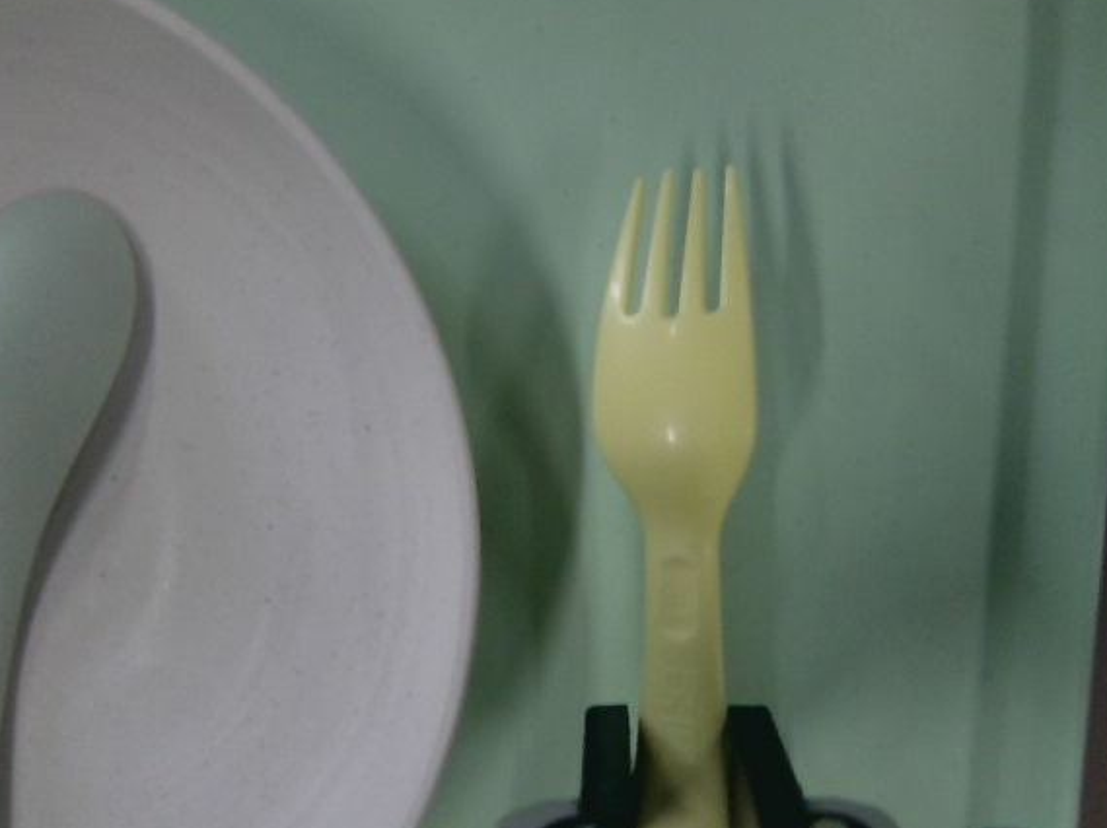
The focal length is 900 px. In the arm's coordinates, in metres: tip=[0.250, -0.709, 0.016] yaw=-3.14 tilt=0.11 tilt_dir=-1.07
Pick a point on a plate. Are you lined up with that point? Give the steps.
Plate: at (249, 632)
Going straight down, the gripper lands at: (678, 765)
Gap right in the image: about -0.082 m
Gap up in the image: about 0.022 m
Image right, in the arm's axes = (cos(yaw), sin(yaw)) = (cos(-3.14), sin(-3.14)) = (-1.000, -0.002)
Image up, in the arm's axes = (-sin(yaw), cos(yaw)) = (0.002, -1.000)
Move = gap right * image right + gap up * image up = -0.082 * (-1.000, -0.002) + 0.022 * (0.002, -1.000) = (0.082, -0.022) m
New position = tip + move = (0.250, -0.709) + (0.082, -0.022) = (0.332, -0.731) m
Length of the move = sqrt(0.082^2 + (-0.022)^2) = 0.085 m
Lined up (within 0.02 m)? 0.085 >= 0.02, so no
